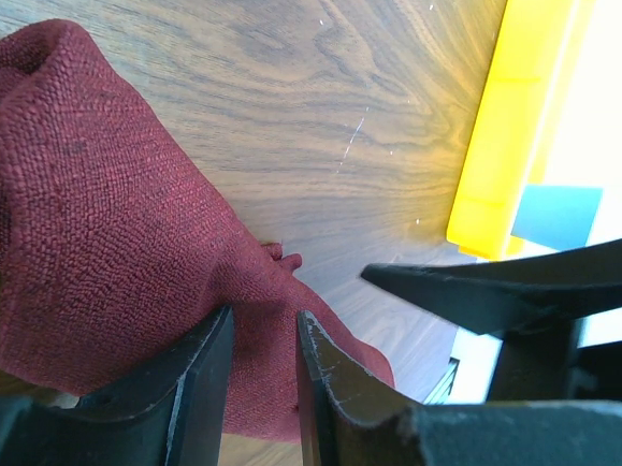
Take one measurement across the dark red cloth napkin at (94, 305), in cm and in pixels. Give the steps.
True size ≈ 7.1 cm
Opposite edges: (20, 376), (216, 191)
Size in pixels = √((216 - 20)² + (376 - 191)²) = 270 px
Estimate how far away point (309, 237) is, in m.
0.22
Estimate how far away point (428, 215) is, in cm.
38.8
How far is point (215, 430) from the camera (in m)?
0.11
